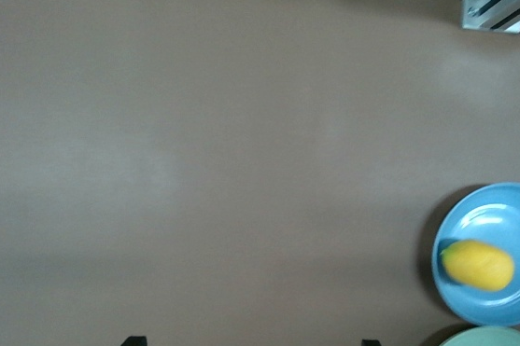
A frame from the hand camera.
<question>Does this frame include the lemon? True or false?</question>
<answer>True</answer>
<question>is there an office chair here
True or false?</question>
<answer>False</answer>
